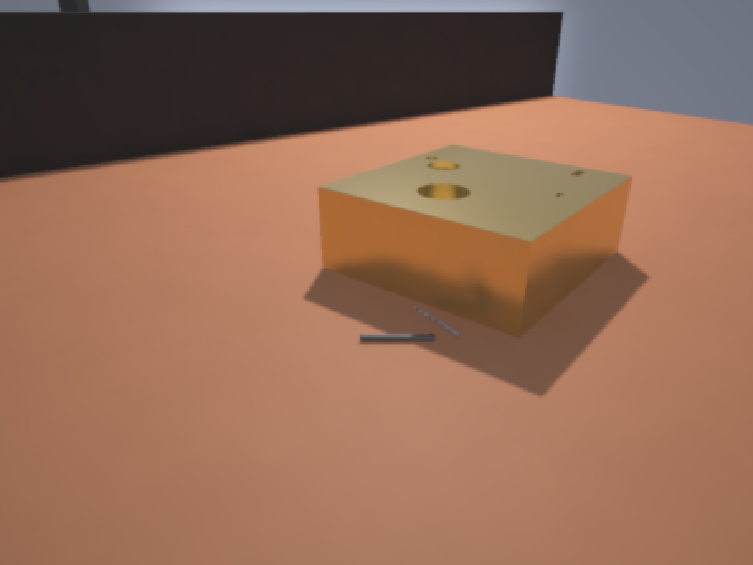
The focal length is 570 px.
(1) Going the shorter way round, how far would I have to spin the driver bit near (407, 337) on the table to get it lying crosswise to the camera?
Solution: 1 deg
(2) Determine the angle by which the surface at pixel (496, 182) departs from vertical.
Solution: 90 deg
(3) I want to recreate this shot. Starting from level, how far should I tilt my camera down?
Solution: 26 deg
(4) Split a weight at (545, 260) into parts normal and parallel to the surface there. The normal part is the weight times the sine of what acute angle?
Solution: 0 deg
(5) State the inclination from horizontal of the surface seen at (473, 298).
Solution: 90 deg
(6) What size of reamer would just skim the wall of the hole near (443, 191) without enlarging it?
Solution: 2 in
